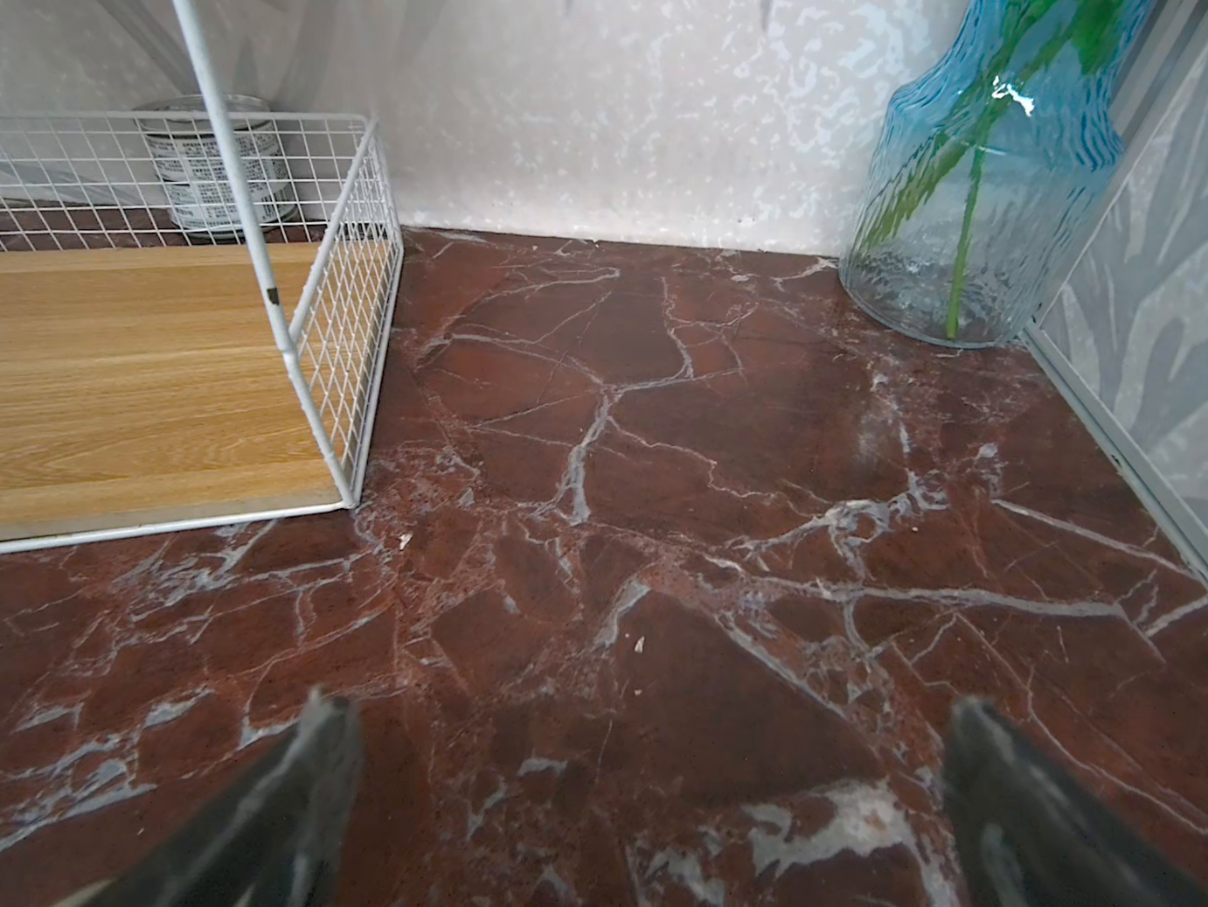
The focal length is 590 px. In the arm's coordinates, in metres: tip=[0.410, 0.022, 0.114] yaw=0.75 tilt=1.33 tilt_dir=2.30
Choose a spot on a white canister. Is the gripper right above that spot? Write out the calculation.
White canister: pixel (180, 139)
Where the gripper would land: (624, 899)
Gap right in the image ≈ -0.274 m
Gap up in the image ≈ 0.307 m
Image right, in the arm's axes = (cos(yaw), sin(yaw)) = (cos(0.75), sin(0.75)) = (0.732, 0.682)
Image up, in the arm's axes = (-sin(yaw), cos(yaw)) = (-0.682, 0.732)
Move = gap right * image right + gap up * image up = -0.274 * (0.732, 0.682) + 0.307 * (-0.682, 0.732) = (-0.410, 0.038) m
Goal = tip + move = (0.410, 0.022) + (-0.410, 0.038) = (0.000, 0.060) m
Length of the move = sqrt((-0.410)^2 + 0.038^2) = 0.412 m
Lined up (within 0.02 m)? 0.412 >= 0.02, so no
